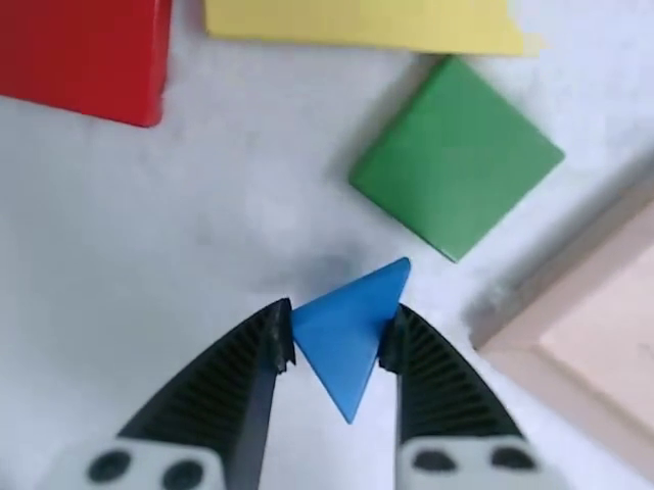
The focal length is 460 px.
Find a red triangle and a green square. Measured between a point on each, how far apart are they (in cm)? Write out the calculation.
Red triangle: pixel (82, 51), depth ≈ 9.7 cm
Green square: pixel (456, 169), depth ≈ 11.1 cm
Offset across the image ≈ 8.5 cm
Depth offset = 11.1 − 9.7 = 1.4 cm
Straight-line distance = √(offset across the image² + depth offset²) = √(8.5² + 1.4²) = 8.6 cm
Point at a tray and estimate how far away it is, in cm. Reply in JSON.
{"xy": [573, 336], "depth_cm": 13.8}
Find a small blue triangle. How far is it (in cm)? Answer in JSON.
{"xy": [347, 338], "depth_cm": 11.8}
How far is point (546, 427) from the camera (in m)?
0.155
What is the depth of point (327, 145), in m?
0.113
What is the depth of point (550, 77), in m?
0.106
